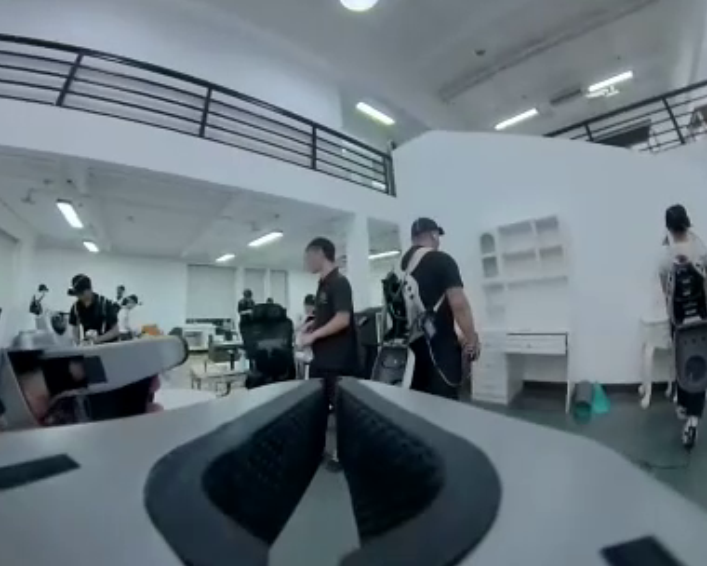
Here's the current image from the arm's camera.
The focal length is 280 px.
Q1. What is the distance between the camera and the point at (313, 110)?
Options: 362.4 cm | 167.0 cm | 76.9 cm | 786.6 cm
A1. 362.4 cm

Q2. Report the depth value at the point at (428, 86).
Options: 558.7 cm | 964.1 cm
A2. 558.7 cm

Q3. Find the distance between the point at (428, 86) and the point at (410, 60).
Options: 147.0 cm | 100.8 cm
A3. 100.8 cm

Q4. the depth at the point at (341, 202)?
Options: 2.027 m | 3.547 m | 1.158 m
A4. 3.547 m

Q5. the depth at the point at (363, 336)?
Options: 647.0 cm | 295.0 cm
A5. 295.0 cm

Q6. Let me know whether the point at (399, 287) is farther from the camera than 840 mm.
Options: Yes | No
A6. Yes

